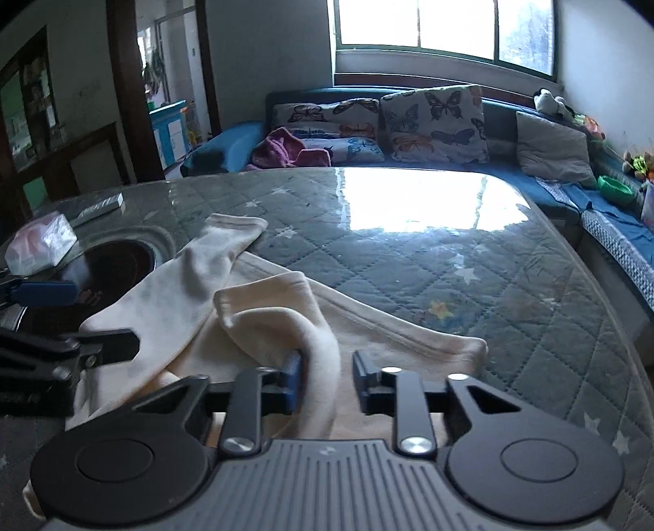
i need the depth for point column 171, row 77
[A] 4.4m [B] 1.9m [C] 2.9m [D] 1.2m
C
In terms of distance to the camera, which is greater: point column 475, row 121 or point column 147, row 88?
[A] point column 475, row 121 [B] point column 147, row 88
B
how far away is point column 79, row 158 from the camera in this shot
[A] 1.0m [B] 1.7m
B
Of the two, point column 551, row 97 and point column 221, row 169, which one is farther back?
[A] point column 221, row 169 [B] point column 551, row 97
B
What is the depth value of point column 132, row 68?
[A] 1.5m [B] 4.2m [C] 2.5m [D] 7.0m
A
How far from point column 132, row 68 is point column 551, row 97?
[A] 6.2m [B] 3.0m
B
